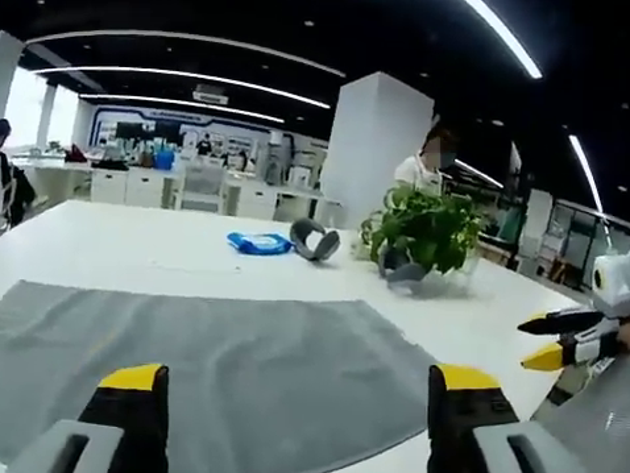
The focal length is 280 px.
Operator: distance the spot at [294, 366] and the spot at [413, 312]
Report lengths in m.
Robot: Approx. 0.360 metres.
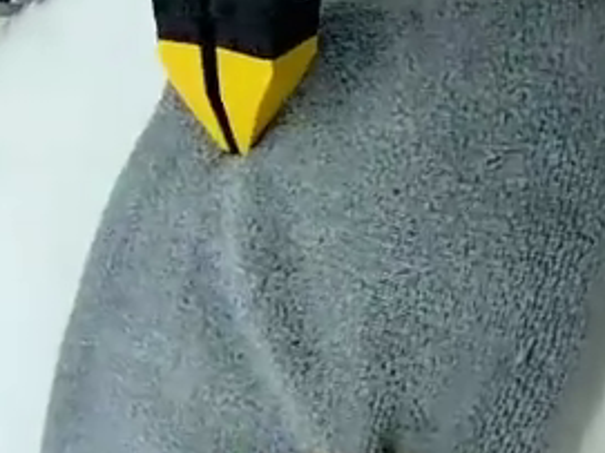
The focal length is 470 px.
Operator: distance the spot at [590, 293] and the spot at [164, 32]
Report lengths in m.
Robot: Approx. 0.147 metres.
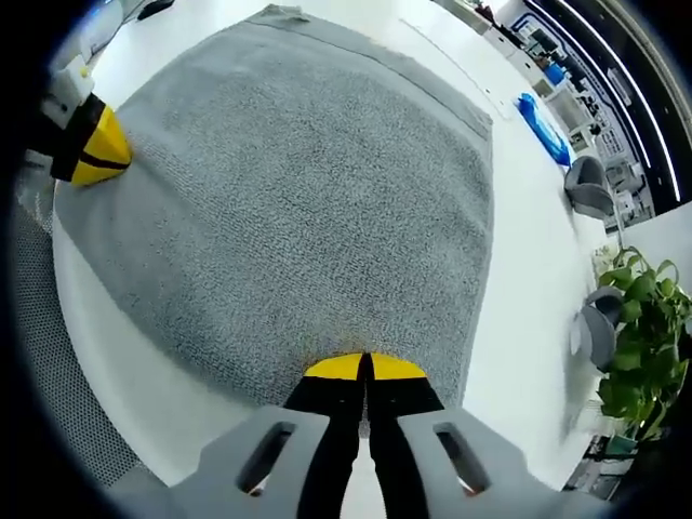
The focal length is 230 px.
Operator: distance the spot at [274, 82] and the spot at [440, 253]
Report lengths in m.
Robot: Approx. 0.179 metres.
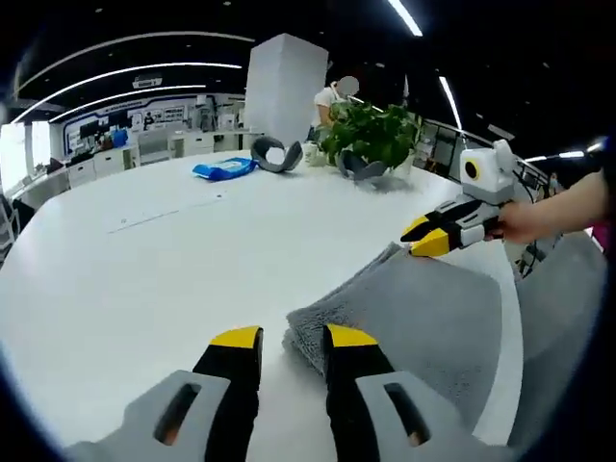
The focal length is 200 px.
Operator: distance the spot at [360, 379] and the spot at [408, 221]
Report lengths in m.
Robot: Approx. 0.401 metres.
